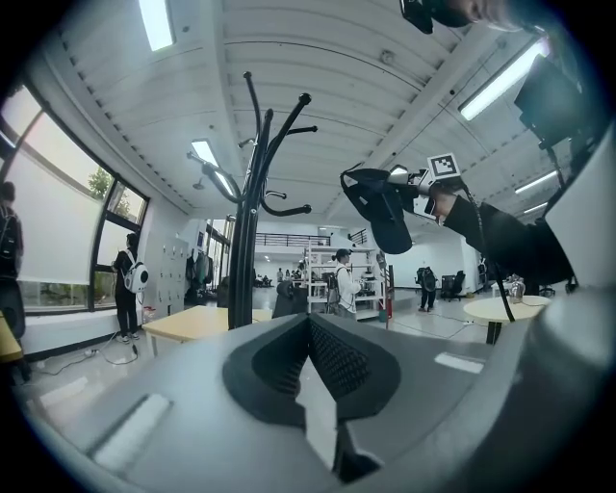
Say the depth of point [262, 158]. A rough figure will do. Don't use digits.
thirty-two centimetres
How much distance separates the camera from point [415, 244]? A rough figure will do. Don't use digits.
four hundred fifty-one centimetres
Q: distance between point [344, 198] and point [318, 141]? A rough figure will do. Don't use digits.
one hundred thirty-eight centimetres
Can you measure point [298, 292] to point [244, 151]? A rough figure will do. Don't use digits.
two hundred forty-nine centimetres
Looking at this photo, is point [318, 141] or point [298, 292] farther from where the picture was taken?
point [298, 292]
